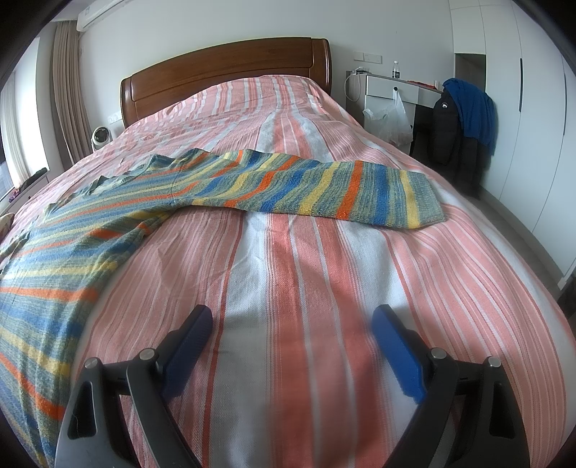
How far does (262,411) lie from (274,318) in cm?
4.5

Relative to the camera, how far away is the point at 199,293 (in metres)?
0.112

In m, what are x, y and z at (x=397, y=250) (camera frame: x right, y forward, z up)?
(0.069, 0.131, -0.003)

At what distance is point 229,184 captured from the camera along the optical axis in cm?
21.0

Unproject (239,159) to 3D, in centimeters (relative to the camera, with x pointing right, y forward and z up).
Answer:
(-6.6, 26.4, 11.1)

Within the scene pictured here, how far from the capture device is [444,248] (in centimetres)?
12.5

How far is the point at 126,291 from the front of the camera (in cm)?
10.8

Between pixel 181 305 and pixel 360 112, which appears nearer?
pixel 181 305

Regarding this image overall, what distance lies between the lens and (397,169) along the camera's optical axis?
216 mm

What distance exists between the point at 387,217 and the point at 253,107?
46.00 inches

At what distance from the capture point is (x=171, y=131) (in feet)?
2.230

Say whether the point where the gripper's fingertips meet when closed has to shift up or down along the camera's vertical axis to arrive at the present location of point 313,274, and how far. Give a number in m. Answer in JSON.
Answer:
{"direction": "up", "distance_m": 0.021}

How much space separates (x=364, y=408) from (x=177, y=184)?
0.879 ft

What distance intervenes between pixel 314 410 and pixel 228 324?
56 millimetres

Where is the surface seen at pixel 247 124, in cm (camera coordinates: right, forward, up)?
(-11.4, 50.7, 31.6)

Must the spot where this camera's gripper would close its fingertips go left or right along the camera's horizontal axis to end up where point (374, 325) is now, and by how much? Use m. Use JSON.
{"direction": "right", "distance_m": 0.037}

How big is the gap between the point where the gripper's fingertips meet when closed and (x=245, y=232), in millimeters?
63

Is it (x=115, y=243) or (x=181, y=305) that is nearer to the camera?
(x=181, y=305)

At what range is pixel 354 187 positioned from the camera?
188 mm

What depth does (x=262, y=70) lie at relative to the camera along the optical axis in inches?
47.92

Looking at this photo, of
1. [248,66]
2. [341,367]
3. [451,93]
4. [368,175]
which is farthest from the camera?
[248,66]

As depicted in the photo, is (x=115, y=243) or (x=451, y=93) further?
(x=451, y=93)

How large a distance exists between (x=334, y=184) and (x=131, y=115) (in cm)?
210.1

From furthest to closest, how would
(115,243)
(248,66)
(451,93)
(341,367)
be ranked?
(248,66)
(451,93)
(115,243)
(341,367)

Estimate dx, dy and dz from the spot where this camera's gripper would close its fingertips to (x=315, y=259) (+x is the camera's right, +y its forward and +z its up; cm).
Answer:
(1.3, 0.2, 2.9)

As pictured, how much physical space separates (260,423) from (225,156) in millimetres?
301

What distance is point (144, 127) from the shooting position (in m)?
1.109
